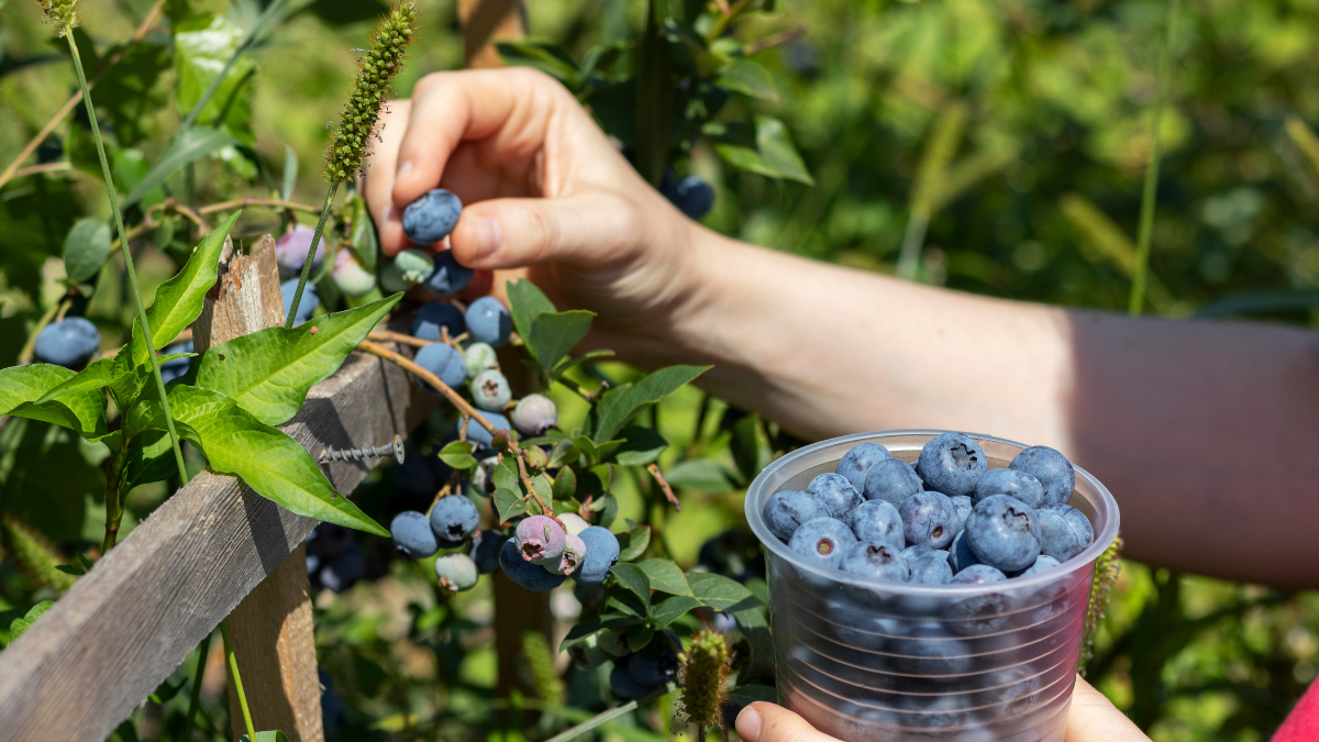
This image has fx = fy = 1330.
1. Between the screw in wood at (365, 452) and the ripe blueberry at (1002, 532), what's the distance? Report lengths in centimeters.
The distance is about 17.7 cm.
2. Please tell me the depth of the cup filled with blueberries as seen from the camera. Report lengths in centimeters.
Around 32.8 cm.
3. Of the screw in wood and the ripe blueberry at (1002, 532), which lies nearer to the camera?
Should be the ripe blueberry.
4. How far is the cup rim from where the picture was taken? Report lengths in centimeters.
That's 31.8 cm.
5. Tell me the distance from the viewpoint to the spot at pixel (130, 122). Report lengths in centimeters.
Around 53.5 cm.
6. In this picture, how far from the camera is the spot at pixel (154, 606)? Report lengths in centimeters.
It's 30.4 cm away.
